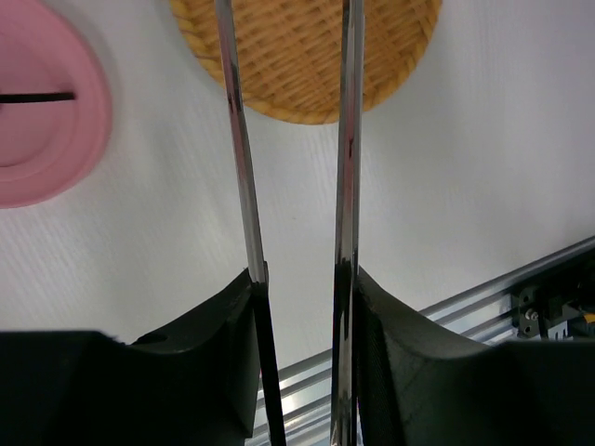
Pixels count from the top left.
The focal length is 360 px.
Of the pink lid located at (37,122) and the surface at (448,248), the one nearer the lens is the pink lid located at (37,122).
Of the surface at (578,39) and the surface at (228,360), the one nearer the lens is the surface at (228,360).
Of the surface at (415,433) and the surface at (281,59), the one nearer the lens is the surface at (415,433).
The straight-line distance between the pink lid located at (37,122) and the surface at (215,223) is 0.12m.
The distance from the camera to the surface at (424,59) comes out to 0.27m.
